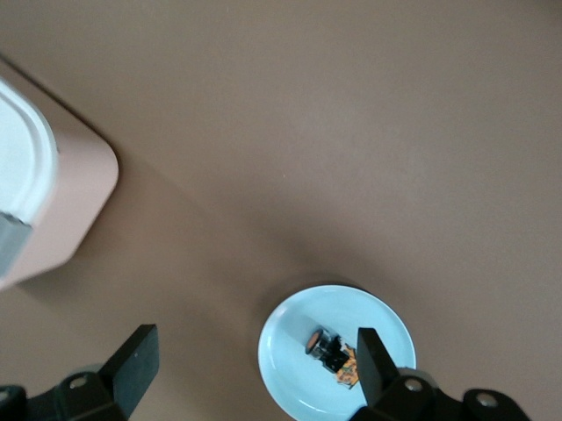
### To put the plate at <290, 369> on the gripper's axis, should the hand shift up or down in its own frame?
In the tool frame, pointing straight at the plate at <290, 369> requires the gripper to move down.

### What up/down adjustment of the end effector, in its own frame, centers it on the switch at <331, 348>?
The up/down offset of the switch at <331, 348> from the tool axis, in the gripper frame, is 126 millimetres down.

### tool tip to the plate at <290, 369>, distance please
The Euclidean distance from the gripper fingertips to the plate at <290, 369> is 297 millimetres.

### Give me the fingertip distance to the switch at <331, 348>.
The switch at <331, 348> sits 260 millimetres from the gripper's fingertips.

